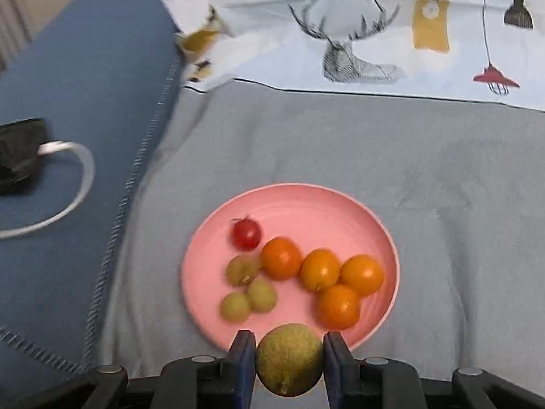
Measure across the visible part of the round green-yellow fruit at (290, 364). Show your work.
Physical span ≈ 2.3 cm
Edge pixels: (290, 323), (290, 397)
Apparent span = 397 - 323 = 74 px
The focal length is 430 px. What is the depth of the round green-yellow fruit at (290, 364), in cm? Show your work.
Depth = focal length · physical span / apparent span = 430 · 2.3 / 74 = 13.4 cm
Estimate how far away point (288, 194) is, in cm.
45.4
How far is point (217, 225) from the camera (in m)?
0.432
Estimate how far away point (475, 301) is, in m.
0.383
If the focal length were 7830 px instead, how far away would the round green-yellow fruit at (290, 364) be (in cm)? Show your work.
Depth = focal length · physical span / apparent span = 7830 · 2.3 / 74 = 243.4 cm
